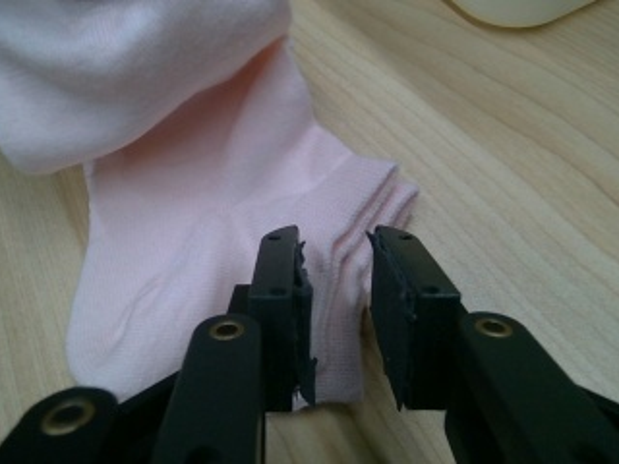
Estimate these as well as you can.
If I'm looking through this camera, how far away is the pink sock near (x=182, y=194)? Answer in millimeters. Digits only.
123
please estimate depth for the spot at pixel (x=8, y=321)
Answer in millimeters. Digits only.
122
Tell me how far it is between the pink sock near (x=182, y=194) and the spot at pixel (x=8, y=321). Answer in millimeters. Digits only.
64
Guess how far the spot at pixel (x=99, y=244) is from the lens. Answer in millimeters. Digits only.
126
Camera-to-spot at pixel (x=581, y=120) range? Answer in millimeters. Digits only.
142
the spot at pixel (x=182, y=302) further than 40 mm from cam
yep
From the camera's point of view, which is nearer: the spot at pixel (x=389, y=124) or the spot at pixel (x=327, y=184)?
spot at pixel (x=327, y=184)
Camera distance of the spot at pixel (x=26, y=118)? Answer in millimeters. Digits only.
101
